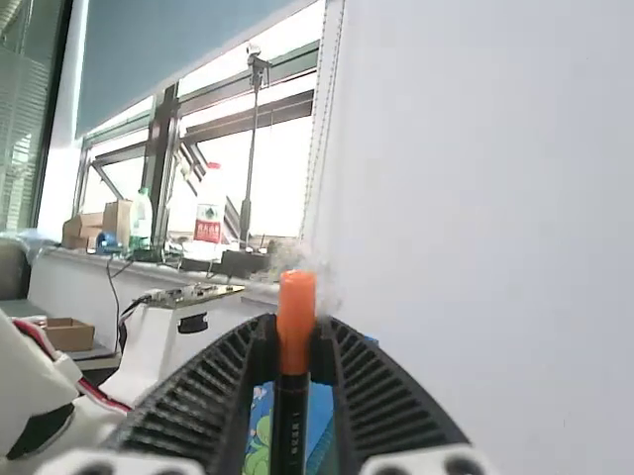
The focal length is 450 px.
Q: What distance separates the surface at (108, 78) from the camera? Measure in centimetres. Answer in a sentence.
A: Measured from the camera, the surface at (108, 78) is 120.1 centimetres away.
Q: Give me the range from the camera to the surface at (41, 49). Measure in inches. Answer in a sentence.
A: The surface at (41, 49) has a depth from the camera of 67.2 inches.
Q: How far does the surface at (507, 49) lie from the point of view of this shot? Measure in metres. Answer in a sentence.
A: From the viewpoint of this photo, the surface at (507, 49) is 0.490 metres away.
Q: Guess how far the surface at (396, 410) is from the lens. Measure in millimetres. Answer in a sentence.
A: The surface at (396, 410) has a depth from the camera of 90 millimetres.
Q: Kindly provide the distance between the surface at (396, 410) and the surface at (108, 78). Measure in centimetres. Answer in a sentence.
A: In the real scene, the surface at (396, 410) and the surface at (108, 78) are separated by 132.1 centimetres, point to point.
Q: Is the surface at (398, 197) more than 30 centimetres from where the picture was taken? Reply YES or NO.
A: YES.
